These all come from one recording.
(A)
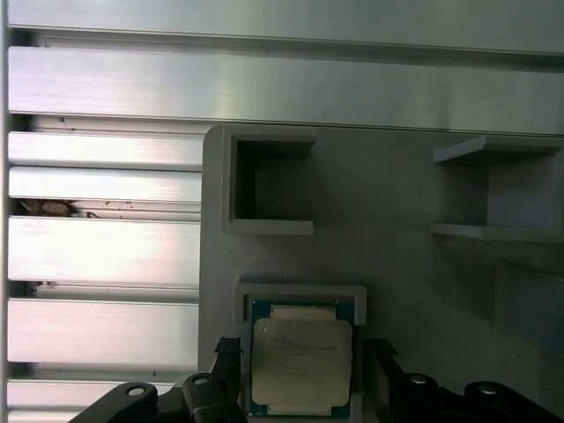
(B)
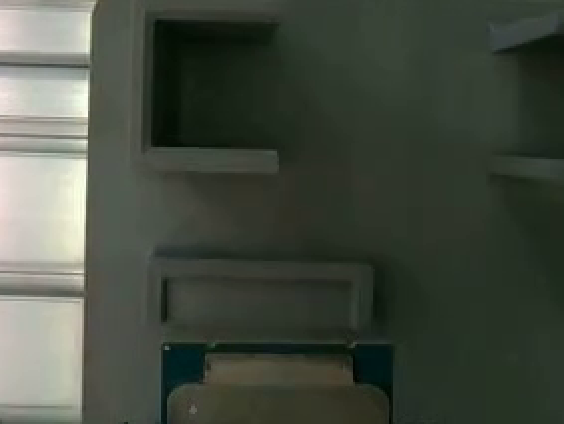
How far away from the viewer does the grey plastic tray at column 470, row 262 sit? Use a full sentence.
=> The grey plastic tray at column 470, row 262 lies at roughly 0.220 m from the camera.
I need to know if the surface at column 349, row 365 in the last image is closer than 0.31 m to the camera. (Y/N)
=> Y
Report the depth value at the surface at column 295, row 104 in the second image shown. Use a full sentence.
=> In camera coordinates, the surface at column 295, row 104 in the second image shown has a depth of 0.210 m.
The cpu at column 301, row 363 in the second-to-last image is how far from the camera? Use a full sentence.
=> The cpu at column 301, row 363 in the second-to-last image sits 0.149 m from the camera.
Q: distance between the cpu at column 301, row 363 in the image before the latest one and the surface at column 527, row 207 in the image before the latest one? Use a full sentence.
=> The Euclidean distance from the cpu at column 301, row 363 in the image before the latest one to the surface at column 527, row 207 in the image before the latest one measures 0.113 m.
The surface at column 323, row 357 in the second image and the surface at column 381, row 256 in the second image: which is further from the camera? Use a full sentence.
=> Ranking the surface at column 323, row 357 in the second image and the surface at column 381, row 256 in the second image by depth, the farther comes out as the surface at column 381, row 256 in the second image.
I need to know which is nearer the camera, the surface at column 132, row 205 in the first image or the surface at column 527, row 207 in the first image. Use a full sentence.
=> Comparing how far the surface at column 132, row 205 in the first image and the surface at column 527, row 207 in the first image are from the camera, the nearer is the surface at column 527, row 207 in the first image.
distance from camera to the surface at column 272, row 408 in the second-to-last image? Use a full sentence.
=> The surface at column 272, row 408 in the second-to-last image lies at roughly 0.151 m from the camera.
